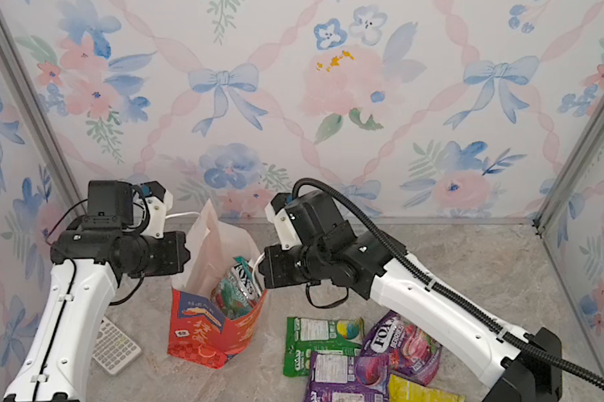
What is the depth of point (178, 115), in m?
1.042
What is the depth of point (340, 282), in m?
0.621
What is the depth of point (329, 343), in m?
0.974
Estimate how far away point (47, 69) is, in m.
0.953
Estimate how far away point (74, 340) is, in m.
0.488
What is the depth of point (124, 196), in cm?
66.0
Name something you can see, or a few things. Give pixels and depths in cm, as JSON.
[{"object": "white calculator", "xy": [115, 349], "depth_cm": 98.0}]
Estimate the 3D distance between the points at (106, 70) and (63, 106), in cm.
14.0
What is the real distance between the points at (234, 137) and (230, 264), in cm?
32.5
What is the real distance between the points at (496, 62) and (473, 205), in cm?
38.1
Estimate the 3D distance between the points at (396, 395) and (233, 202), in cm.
62.4
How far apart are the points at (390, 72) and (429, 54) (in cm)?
7.9
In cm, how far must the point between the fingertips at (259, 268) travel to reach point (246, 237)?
6.1
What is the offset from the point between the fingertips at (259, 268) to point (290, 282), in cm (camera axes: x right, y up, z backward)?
5.2, -2.3, 8.9
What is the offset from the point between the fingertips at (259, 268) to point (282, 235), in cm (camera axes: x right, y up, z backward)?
4.0, 5.1, 8.7
